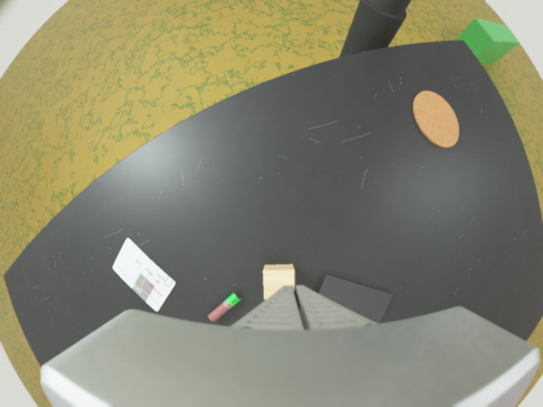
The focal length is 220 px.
1. How much distance separates the camera from the card seen at 142,275 (inches)? No need to be exact.
~9 inches
2. quick q: the cube seen at 277,278 under 20 inches from the cam?
yep
3. So how far away from us is the battery seen at 224,307 in this picture (inches)? No need to be exact.
~8 inches
4. Quick one: point 131,11 or the coaster seen at 436,119, which is farther out from the camera?
point 131,11
5. Tell me the distance from the viewpoint to point 429,181. Report lengths in inches. No need to be exact.
~9 inches
6. How far away from the viewer does point 347,193 sit (inches)? No need to be exact.
~9 inches
7. Judge whether point 468,166 lies more than 20 inches away from the camera.
nope
8. Length of the straight line joining the cube seen at 277,278 and the battery seen at 224,307 (inches)? No need to be exact.
~3 inches
